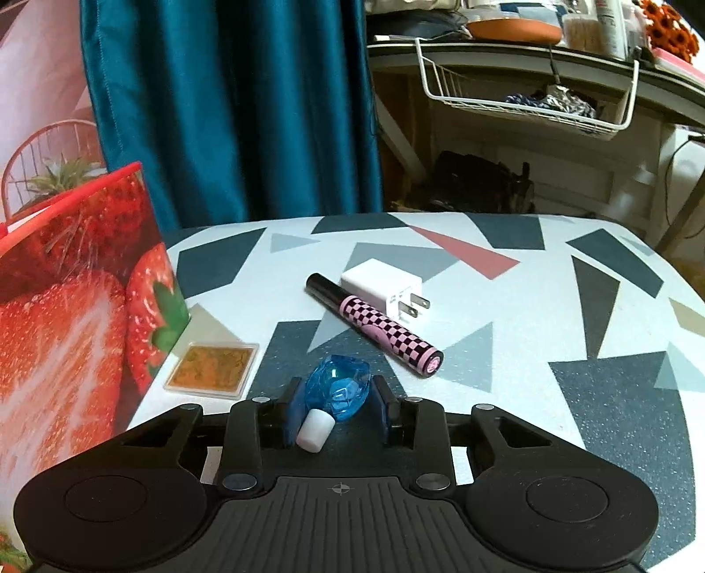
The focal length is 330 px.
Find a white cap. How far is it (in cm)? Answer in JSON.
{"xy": [314, 430], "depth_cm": 12.2}
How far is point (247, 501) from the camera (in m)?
0.051
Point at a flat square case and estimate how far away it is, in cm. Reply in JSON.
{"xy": [212, 365], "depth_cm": 20.5}
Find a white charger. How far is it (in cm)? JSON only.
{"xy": [384, 286], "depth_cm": 22.1}
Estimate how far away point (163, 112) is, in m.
0.346
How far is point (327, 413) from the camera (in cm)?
12.6
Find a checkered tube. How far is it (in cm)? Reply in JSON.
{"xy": [375, 324], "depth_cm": 20.4}
